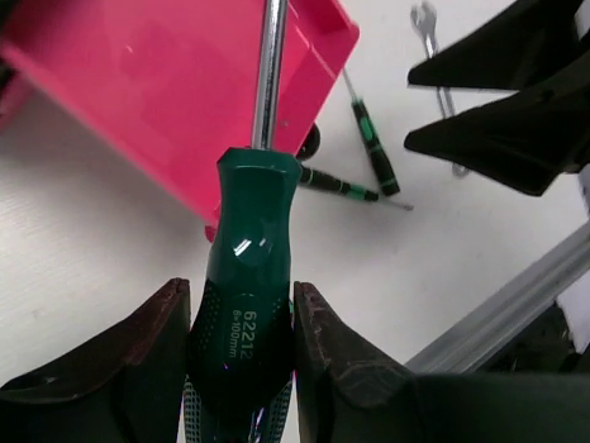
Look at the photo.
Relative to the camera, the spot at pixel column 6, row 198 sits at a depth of 32.4 centimetres.
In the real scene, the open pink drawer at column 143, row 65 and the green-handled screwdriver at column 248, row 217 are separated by 17.4 centimetres, point to point.
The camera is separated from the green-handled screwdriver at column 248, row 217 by 12.8 centimetres.
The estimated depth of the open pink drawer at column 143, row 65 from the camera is 26.4 centimetres.
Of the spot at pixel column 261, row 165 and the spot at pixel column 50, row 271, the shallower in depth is the spot at pixel column 261, row 165.
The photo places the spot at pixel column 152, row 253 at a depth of 37.5 centimetres.
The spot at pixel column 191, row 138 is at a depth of 28.7 centimetres.
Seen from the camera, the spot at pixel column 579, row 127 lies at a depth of 25.1 centimetres.
